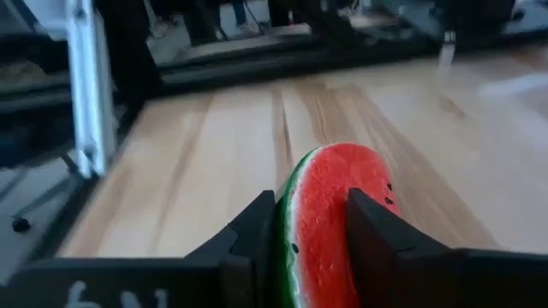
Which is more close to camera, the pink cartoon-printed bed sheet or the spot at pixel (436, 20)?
The camera can't see the pink cartoon-printed bed sheet from here.
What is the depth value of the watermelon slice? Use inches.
Roughly 3.7 in.
